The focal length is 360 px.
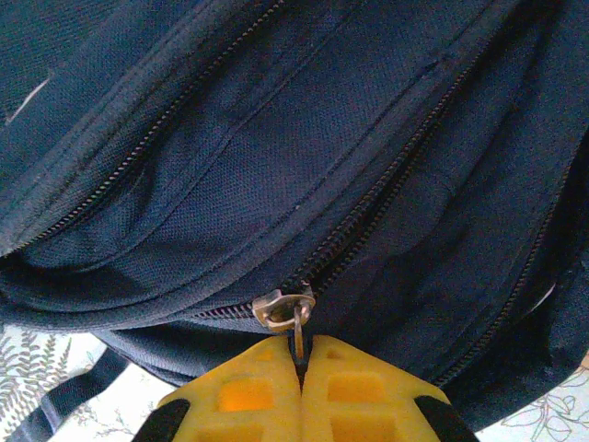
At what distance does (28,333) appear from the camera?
0.279 metres

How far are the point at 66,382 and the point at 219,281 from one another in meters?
0.239

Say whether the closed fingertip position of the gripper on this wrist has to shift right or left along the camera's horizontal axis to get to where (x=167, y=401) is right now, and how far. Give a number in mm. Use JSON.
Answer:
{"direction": "left", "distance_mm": 24}

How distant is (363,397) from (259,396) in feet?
0.067

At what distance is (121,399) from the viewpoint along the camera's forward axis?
0.774ft

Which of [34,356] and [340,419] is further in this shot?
[34,356]

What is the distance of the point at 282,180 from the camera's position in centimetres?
9.1

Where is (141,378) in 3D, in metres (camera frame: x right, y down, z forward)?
(-0.102, 0.103, 0.233)

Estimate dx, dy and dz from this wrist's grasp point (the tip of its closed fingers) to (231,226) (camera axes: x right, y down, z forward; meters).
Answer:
(-0.018, -0.034, 0.000)

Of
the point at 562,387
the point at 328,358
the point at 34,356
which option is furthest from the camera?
the point at 34,356

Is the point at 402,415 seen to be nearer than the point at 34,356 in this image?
Yes

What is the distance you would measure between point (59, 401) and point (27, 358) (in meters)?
0.051

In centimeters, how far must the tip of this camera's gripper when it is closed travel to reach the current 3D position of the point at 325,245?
3.0

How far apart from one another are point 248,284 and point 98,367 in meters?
0.217

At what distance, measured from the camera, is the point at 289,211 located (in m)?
0.091

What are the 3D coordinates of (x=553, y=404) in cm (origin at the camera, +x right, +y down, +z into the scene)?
(11.3, 8.1, 15.7)

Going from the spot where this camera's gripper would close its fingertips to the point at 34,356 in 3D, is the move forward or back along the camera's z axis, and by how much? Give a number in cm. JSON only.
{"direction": "forward", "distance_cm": 17.8}

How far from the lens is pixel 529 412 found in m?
0.159

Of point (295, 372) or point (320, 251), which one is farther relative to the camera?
point (320, 251)

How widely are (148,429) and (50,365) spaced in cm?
27.5

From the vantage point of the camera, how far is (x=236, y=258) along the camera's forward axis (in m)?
0.092

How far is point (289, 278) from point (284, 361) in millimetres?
23

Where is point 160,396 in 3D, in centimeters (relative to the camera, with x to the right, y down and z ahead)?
(-8.7, 11.1, 22.6)

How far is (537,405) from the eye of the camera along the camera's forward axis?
0.159 metres

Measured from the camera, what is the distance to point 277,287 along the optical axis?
9.4 centimetres

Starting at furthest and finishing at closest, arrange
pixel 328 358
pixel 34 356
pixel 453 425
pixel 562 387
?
pixel 34 356 → pixel 562 387 → pixel 328 358 → pixel 453 425

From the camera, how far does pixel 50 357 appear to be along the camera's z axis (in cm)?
26.6
